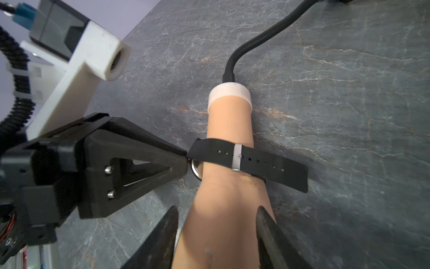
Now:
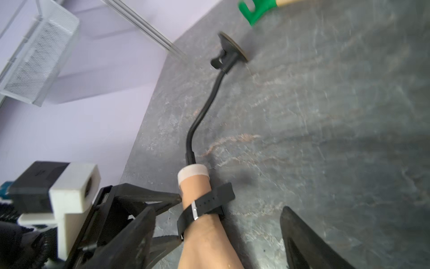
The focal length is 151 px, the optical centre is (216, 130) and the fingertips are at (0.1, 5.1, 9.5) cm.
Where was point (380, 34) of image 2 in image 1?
out of view
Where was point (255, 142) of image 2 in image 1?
[288, 123]
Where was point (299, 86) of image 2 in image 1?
[371, 81]
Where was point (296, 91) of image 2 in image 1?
[365, 85]
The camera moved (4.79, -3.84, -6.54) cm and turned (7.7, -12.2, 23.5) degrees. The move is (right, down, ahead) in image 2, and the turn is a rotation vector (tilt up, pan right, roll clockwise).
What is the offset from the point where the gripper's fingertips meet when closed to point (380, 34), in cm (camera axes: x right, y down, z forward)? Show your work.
Match in image 1: out of view, so can't triangulate
Estimated depth ≈ 14.7 cm
Right of the camera ≈ 16.2 cm
Down from the camera ≈ -8.8 cm
From the fingertips = (right, down, depth) - fingertips = (16.2, -8.8, 14.7) - (0.1, 5.1, 9.5) = (16.1, -13.9, 5.2) cm
Would closing now pinch that exact spot? no
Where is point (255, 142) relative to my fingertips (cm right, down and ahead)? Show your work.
Match in image 1: (288, 123)
Lens distortion: small
Without the rotation = (288, 123) rotated by (-7.7, 12.2, -23.5) degrees = (325, 105)
Shift in x = 325 - 255 = 70 px
Pixels from centre = 325 - 216 = 109 px
Depth = (focal length * move right - pixels from centre * move ahead) / shift = (151 * 4.79 - 109 * (-6.54)) / 70 = (723.29 - (-712.86)) / 70 = 1436.15 / 70 = 20.5 cm
Right of the camera ≈ 5.4 cm
Down from the camera ≈ 1.4 cm
From the fingertips = (right, down, depth) - fingertips = (5.4, 1.4, 20.5) - (0.1, 5.1, 9.5) = (5.3, -3.7, 11.0) cm
Would closing now pinch that exact spot? no
